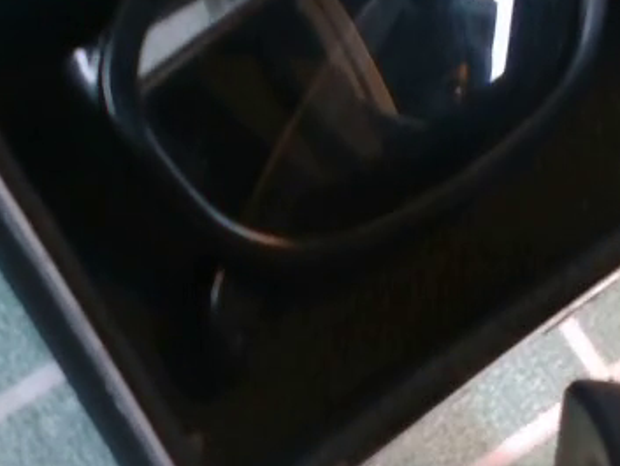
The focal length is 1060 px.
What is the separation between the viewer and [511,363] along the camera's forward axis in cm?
13.4

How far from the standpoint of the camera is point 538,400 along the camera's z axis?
0.135 metres

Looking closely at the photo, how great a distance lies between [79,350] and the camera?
4.94 inches

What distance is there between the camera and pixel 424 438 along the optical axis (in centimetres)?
13.1

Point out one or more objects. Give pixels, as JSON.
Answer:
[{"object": "case wall", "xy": [50, 289]}]

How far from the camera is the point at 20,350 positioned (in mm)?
127
